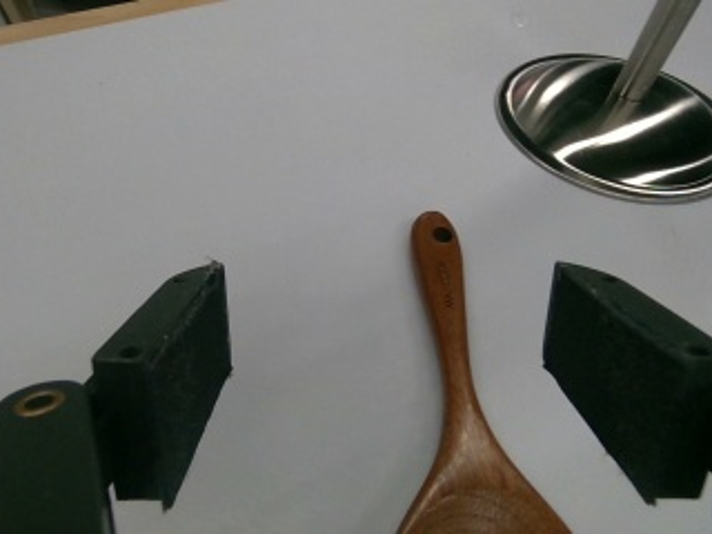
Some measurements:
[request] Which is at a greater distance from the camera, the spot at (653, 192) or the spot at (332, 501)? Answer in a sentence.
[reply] My answer is the spot at (653, 192).
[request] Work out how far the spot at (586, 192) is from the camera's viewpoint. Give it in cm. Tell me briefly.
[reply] Around 26.8 cm.
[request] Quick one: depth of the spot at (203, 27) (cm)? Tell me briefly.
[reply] Roughly 35.9 cm.
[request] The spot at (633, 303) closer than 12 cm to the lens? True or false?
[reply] true
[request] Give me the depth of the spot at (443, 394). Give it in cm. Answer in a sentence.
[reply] It's roughly 18.8 cm from the lens.
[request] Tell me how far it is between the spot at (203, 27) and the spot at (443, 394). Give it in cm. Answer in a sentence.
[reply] I get 32.3 cm.
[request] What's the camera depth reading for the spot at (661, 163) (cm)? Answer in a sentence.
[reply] Its depth is about 27.7 cm.
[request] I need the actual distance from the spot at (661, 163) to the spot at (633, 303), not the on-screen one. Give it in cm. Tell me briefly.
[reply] Roughly 24.1 cm.
